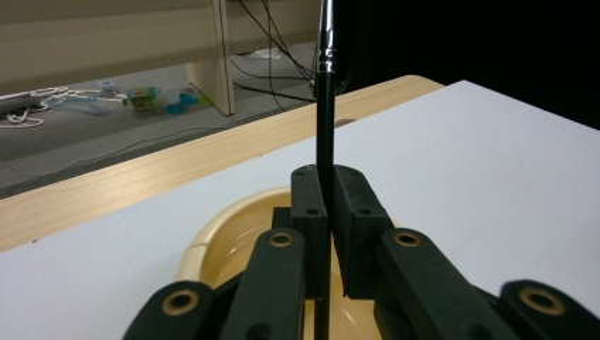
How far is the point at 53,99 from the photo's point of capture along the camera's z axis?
1770 mm

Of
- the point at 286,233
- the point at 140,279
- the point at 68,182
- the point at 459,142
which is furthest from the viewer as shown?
the point at 459,142

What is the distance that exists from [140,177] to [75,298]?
0.150 m

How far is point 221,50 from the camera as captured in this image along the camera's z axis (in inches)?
59.29

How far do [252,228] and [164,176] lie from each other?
8.63 inches

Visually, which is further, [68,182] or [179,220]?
[68,182]

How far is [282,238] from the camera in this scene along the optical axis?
7.2cm

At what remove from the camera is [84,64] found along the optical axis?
3.918 feet

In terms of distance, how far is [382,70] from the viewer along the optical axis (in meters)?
1.291

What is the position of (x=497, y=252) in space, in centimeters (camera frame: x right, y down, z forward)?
(15.8, 6.6, 24.4)

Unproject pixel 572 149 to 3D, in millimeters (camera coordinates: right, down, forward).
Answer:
(331, -25, 370)

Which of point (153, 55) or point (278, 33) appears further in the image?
point (278, 33)

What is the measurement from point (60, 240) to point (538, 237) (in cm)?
38.9

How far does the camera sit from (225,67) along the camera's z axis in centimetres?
156.3

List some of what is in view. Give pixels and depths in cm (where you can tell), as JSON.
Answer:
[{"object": "thin black brush", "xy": [324, 99]}, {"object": "cup", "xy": [232, 237], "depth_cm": 13.8}]

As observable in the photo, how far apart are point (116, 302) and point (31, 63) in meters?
1.313

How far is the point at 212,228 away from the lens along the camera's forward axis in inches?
4.96

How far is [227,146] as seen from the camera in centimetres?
37.6
